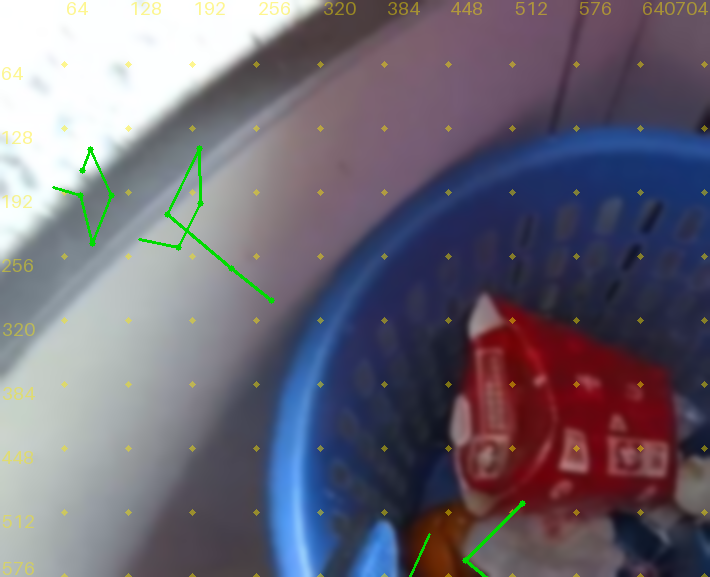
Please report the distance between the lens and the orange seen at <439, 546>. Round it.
around 14 inches
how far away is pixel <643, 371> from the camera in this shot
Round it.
around 12 inches
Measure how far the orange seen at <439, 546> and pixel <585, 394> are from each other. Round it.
around 5 inches
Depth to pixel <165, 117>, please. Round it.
around 5 inches
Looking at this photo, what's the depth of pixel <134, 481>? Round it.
around 8 inches
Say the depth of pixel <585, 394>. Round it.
around 11 inches
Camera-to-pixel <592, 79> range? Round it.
around 10 inches
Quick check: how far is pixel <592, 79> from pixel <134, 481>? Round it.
around 9 inches
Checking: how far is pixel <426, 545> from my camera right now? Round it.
around 14 inches
